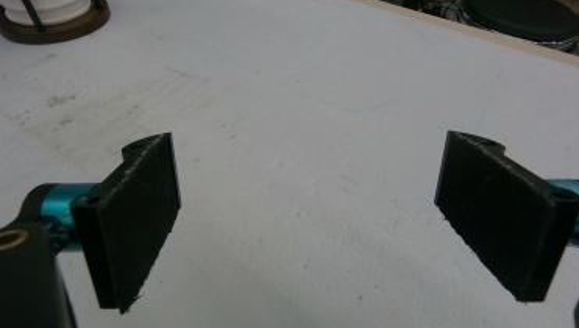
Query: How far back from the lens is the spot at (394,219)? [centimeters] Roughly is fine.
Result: The camera is 20cm from the spot at (394,219).
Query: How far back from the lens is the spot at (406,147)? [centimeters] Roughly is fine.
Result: The camera is 25cm from the spot at (406,147).
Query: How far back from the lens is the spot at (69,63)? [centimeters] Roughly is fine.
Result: The camera is 30cm from the spot at (69,63).
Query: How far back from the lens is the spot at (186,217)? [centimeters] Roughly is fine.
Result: The camera is 20cm from the spot at (186,217).
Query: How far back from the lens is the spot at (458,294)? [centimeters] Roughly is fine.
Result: The camera is 17cm from the spot at (458,294).
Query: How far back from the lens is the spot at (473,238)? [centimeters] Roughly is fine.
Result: The camera is 9cm from the spot at (473,238).
